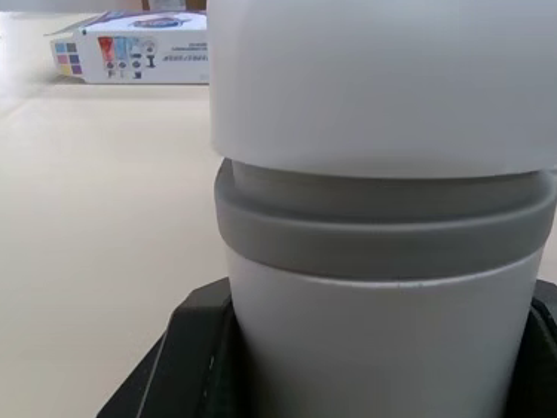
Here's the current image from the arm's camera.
So which is further, the spot at x=97, y=45 or the case at x=391, y=200? Answer in a sentence.
The spot at x=97, y=45 sits farther back.
The spot at x=479, y=235 is how far from the camera? Answer in a sentence.
It's 5.9 centimeters away.
From the camera's point of view, is the spot at x=305, y=388 or the spot at x=72, y=60 farther away? Answer in a sentence.
The spot at x=72, y=60, it's more distant.
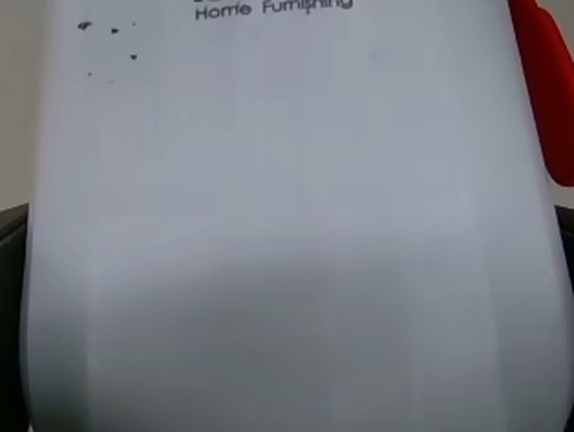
So which is further, the case at x=297, y=240 or the spot at x=547, y=154? Answer in a sentence.
The spot at x=547, y=154 sits farther back.
The spot at x=465, y=72 is how far from the camera? Answer in a sentence.
It's 8.3 centimeters away.
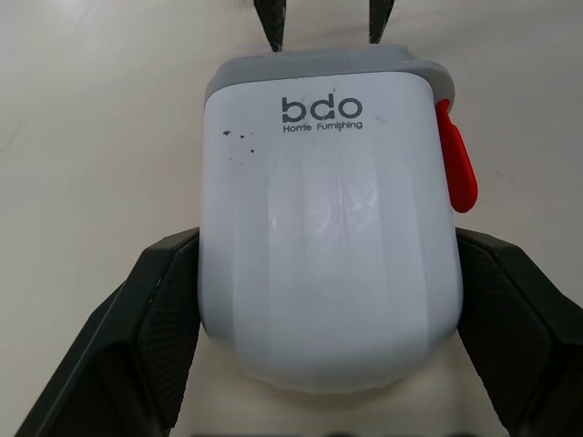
So which is further, the soap case at x=328, y=228 or the spot at x=459, y=148? Answer in a sentence.
The spot at x=459, y=148 sits farther back.
The spot at x=374, y=232 is how far from the camera? Answer in a sentence.
It's 7.5 centimeters away.
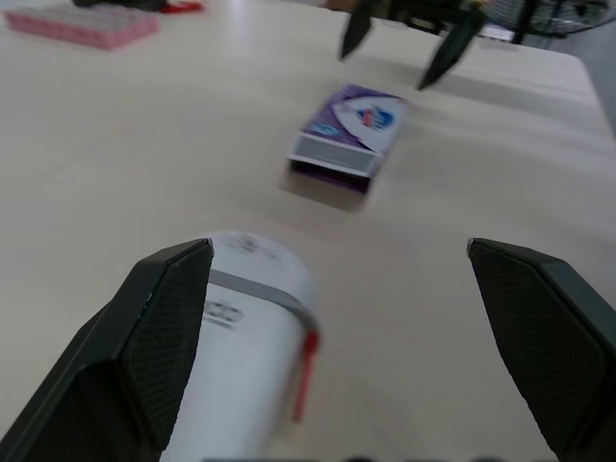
So which is further, the spot at x=314, y=367 or the case at x=241, y=346? Answer in a sentence.
The spot at x=314, y=367 sits farther back.
The spot at x=267, y=304 is how far from the camera? Answer in a sentence.
It's 13.9 centimeters away.
